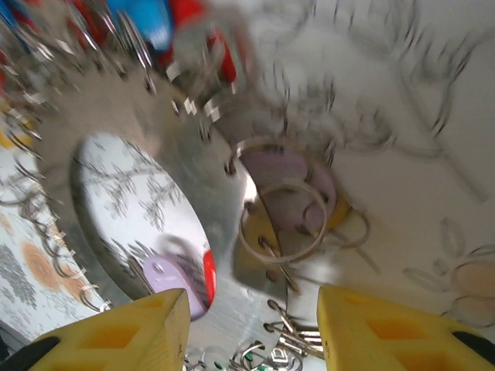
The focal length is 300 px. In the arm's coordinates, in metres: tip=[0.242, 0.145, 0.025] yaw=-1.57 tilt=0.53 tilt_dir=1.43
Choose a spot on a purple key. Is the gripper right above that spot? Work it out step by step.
Purple key: at (277, 168)
Spot straight below the gripper: (262, 288)
Gap right in the picture ≈ 0.000 m
Gap up in the picture ≈ 0.039 m
Picture right, in the arm's axes = (cos(yaw), sin(yaw)) = (cos(-1.57), sin(-1.57)) = (0.001, -1.000)
Picture up, in the arm's axes = (-sin(yaw), cos(yaw)) = (1.000, 0.001)
Move = gap right × picture right + gap up × picture up = 0.000 × (0.001, -1.000) + 0.039 × (1.000, 0.001) = (0.039, 0.000) m
New position = tip + move = (0.242, 0.145) + (0.039, 0.000) = (0.281, 0.145) m
Distance to move = √(0.039² + 0.000²) = 0.039 m
Lined up (within 0.02 m)? 0.039 ≥ 0.02, so no
